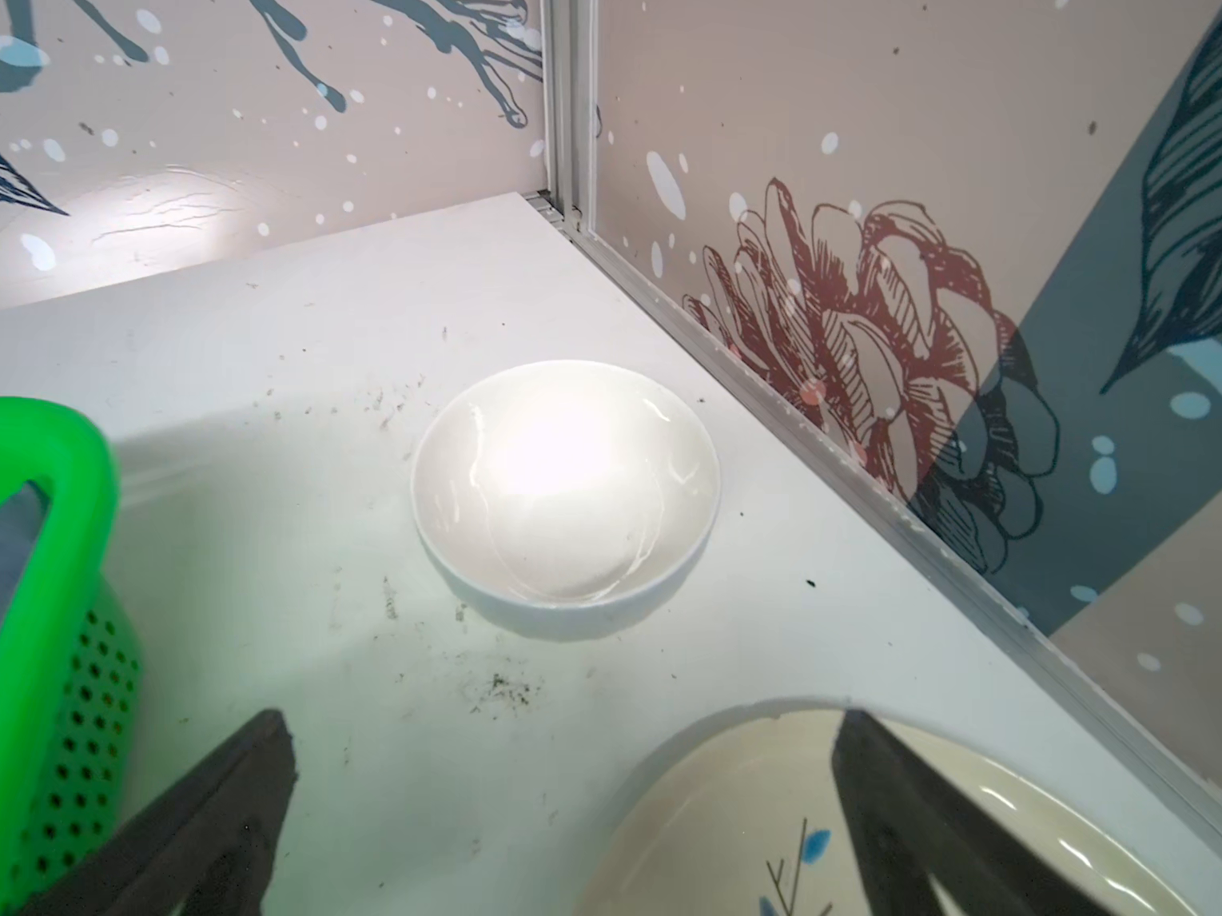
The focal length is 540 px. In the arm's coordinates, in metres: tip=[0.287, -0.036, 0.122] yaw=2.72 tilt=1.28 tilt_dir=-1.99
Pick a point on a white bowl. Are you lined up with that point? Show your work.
White bowl: at (563, 479)
Spot straight below the gripper: (562, 879)
Offset right in the image ≈ 0.000 m
Offset up in the image ≈ 0.156 m
Image right, in the arm's axes = (cos(yaw), sin(yaw)) = (cos(2.72), sin(2.72)) = (-0.912, 0.409)
Image up, in the arm's axes = (-sin(yaw), cos(yaw)) = (-0.409, -0.912)
Move = offset right * image right + offset up * image up = 0.000 * (-0.912, 0.409) + 0.156 * (-0.409, -0.912) = (-0.064, -0.142) m
New position = tip + move = (0.287, -0.036) + (-0.064, -0.142) = (0.223, -0.178) m
Length of the move = sqrt((-0.064)^2 + (-0.142)^2) = 0.156 m
Lined up (within 0.02 m)? 0.156 >= 0.02, so no
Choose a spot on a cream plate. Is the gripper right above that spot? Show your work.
Cream plate: at (729, 796)
Spot straight below the gripper: (562, 879)
Offset right in the image ≈ 0.057 m
Offset up in the image ≈ 0.021 m
Image right, in the arm's axes = (cos(yaw), sin(yaw)) = (cos(2.72), sin(2.72)) = (-0.912, 0.409)
Image up, in the arm's axes = (-sin(yaw), cos(yaw)) = (-0.409, -0.912)
Move = offset right * image right + offset up * image up = 0.057 * (-0.912, 0.409) + 0.021 * (-0.409, -0.912) = (-0.061, 0.004) m
New position = tip + move = (0.287, -0.036) + (-0.061, 0.004) = (0.226, -0.032) m
Length of the move = sqrt((-0.061)^2 + 0.004^2) = 0.061 m
Lined up (within 0.02 m)? 0.061 >= 0.02, so no
